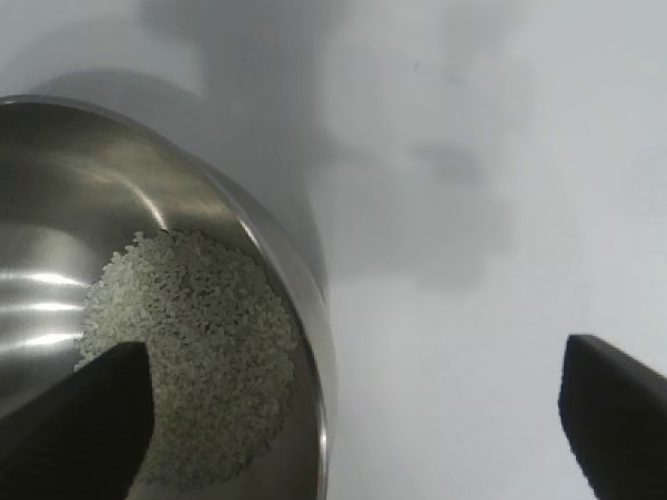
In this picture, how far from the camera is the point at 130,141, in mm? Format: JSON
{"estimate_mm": 206}
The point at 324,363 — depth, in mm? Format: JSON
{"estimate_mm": 168}
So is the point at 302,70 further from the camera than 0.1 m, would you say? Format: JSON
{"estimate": true}
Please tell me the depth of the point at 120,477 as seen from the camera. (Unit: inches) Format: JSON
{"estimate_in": 4.3}
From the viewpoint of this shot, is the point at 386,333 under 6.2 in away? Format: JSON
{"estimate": false}
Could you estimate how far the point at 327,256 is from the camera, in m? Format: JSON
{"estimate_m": 0.246}
